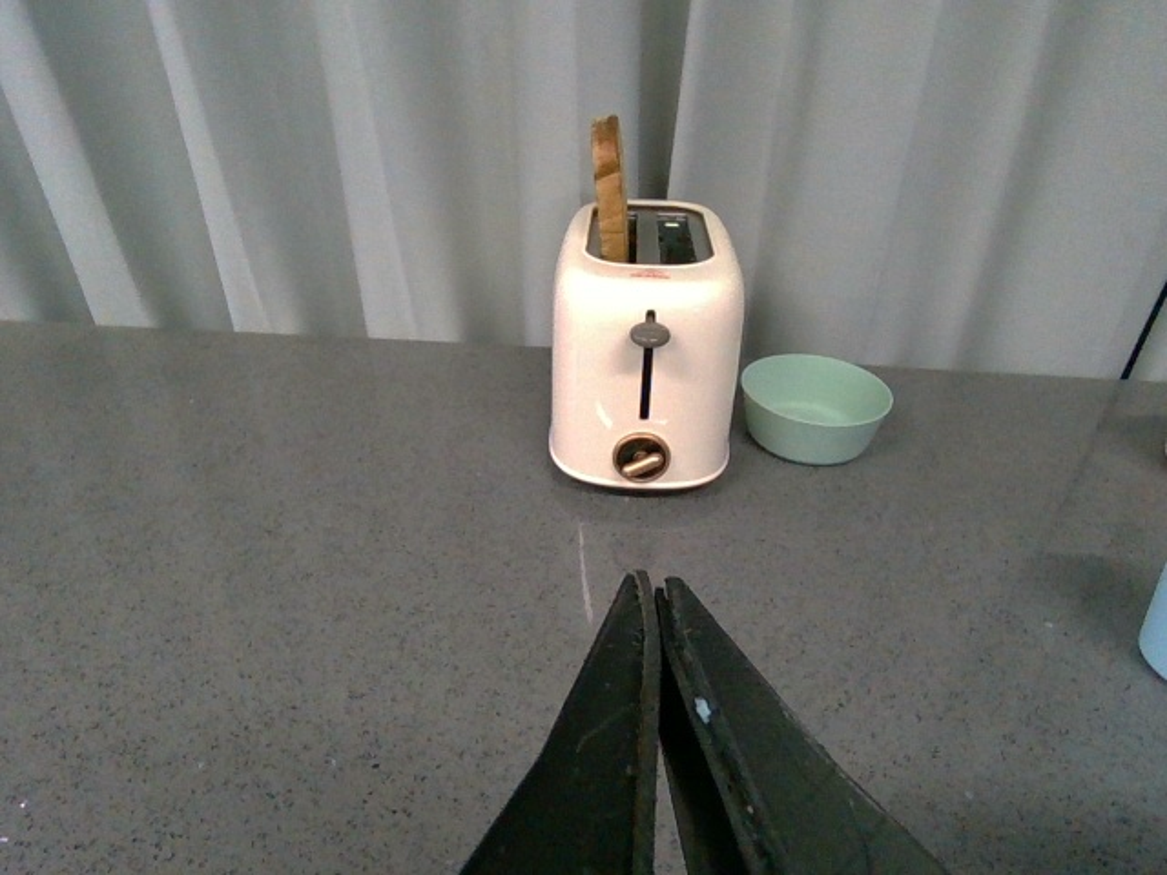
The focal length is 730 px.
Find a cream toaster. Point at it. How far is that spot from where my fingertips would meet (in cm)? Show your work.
Where the fingertips would meet: at (646, 601), depth: about 10.2 cm
Cream toaster: at (646, 332), depth: about 43.5 cm
Ahead = object depth - fingertip depth = 43.5 - 10.2 = 33.3 cm
Right of the fingertips: about 2.9 cm
Down from the fingertips: about -9.0 cm
Total distance = sqrt(ahead^2 + right^2 + down^2) = sqrt(33.3^2 + 2.9^2 + (-9.0)^2) = 34.6 cm
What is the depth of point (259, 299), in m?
0.752
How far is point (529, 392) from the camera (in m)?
0.684
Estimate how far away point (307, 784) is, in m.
0.339
